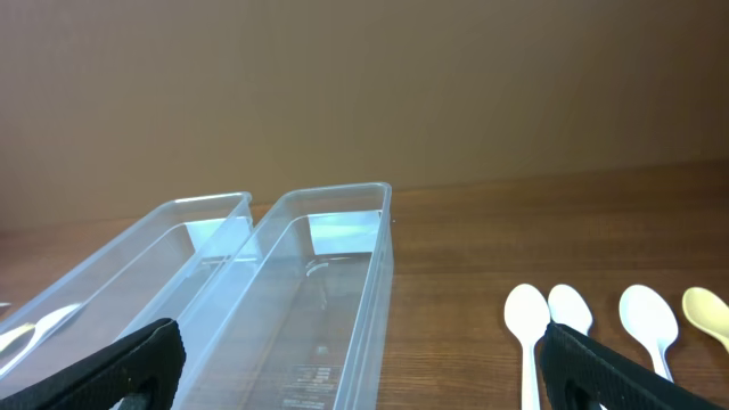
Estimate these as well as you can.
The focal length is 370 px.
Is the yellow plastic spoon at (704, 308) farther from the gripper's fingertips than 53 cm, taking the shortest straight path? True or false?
false

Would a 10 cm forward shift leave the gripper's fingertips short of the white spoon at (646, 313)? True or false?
true

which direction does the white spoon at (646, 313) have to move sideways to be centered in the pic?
left

